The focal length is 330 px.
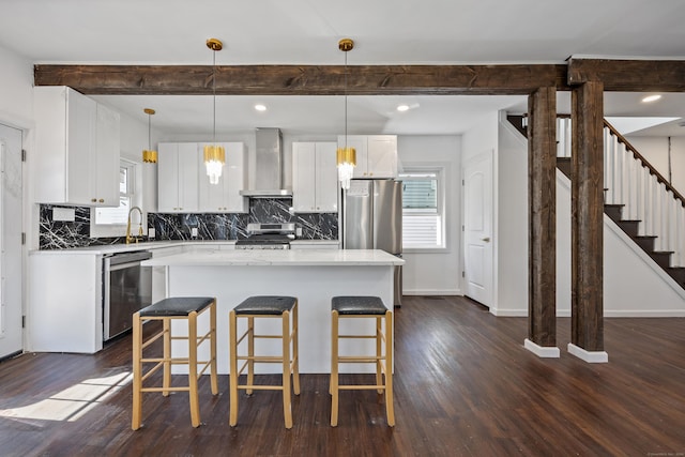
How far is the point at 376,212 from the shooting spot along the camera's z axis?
15.2 ft

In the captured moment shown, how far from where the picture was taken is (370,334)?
2.58m

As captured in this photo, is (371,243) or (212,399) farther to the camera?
(371,243)

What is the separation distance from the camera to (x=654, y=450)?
1.73 m

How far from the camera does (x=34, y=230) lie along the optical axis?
3.03 meters

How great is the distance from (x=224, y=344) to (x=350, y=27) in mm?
2591

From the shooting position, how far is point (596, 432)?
1.87 meters

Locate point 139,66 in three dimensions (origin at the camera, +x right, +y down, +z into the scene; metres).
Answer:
(-1.81, -1.44, 2.96)

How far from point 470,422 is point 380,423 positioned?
53 centimetres

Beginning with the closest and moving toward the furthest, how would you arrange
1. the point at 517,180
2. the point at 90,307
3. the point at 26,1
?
the point at 26,1 → the point at 90,307 → the point at 517,180

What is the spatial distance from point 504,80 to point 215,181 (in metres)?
2.67

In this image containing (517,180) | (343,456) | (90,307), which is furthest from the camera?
(517,180)

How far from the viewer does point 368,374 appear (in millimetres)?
2604

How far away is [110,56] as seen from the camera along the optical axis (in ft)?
9.41

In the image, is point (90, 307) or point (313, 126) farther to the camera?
point (313, 126)

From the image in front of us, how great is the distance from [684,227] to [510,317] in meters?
2.56

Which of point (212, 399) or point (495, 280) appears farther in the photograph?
point (495, 280)

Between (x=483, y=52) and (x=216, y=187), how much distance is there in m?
3.79

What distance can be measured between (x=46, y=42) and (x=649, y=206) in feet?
21.8

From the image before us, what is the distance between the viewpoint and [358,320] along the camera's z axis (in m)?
2.58

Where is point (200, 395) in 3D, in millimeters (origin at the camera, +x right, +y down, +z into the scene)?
(-967, 1139, 2264)

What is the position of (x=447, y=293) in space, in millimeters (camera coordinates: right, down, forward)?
(1676, 1038, 5277)

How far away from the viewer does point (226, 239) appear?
5.19 meters
